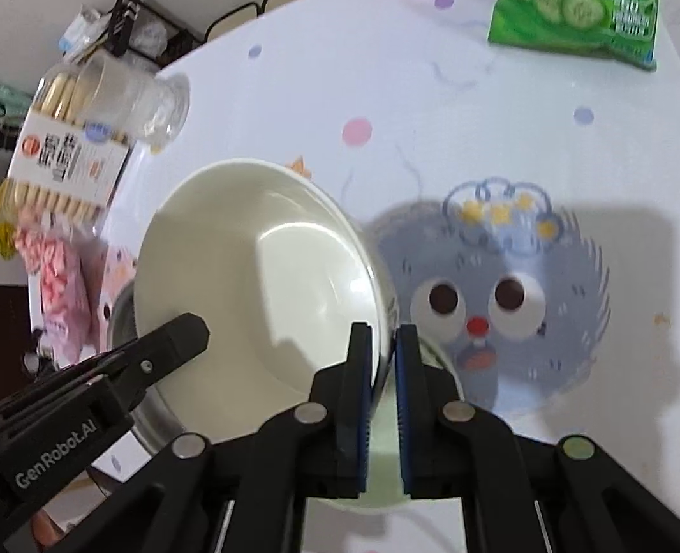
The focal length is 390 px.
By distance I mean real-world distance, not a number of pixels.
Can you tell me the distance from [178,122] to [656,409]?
50.9 centimetres

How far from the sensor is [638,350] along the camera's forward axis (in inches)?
7.99

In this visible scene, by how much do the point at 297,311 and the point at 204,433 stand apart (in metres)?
0.071

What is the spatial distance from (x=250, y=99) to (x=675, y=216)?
37.3cm

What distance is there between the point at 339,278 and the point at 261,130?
22.3cm

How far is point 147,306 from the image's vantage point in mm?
158

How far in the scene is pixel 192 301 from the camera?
0.572 ft

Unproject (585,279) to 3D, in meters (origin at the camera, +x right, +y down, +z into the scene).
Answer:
(0.160, 0.005, 0.221)

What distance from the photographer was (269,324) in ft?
0.619

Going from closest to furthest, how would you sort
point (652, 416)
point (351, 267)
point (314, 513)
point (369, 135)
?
point (351, 267) → point (652, 416) → point (369, 135) → point (314, 513)

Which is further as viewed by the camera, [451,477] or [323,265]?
[323,265]

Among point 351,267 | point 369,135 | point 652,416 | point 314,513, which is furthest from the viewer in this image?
point 314,513

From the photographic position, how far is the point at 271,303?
187 mm

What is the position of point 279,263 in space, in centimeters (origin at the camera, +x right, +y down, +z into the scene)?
(-2.9, -0.6, 18.4)

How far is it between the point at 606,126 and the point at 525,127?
2.38 inches

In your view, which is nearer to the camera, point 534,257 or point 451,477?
point 451,477

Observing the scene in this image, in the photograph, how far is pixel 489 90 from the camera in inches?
9.71

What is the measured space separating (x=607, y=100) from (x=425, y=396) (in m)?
0.253

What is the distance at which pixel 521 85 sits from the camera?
23.6cm

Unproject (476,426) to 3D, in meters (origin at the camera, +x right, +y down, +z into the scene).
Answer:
(0.028, 0.032, 0.075)

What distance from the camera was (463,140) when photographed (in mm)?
257

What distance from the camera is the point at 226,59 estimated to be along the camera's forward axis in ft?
1.187

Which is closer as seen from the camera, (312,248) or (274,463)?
(274,463)
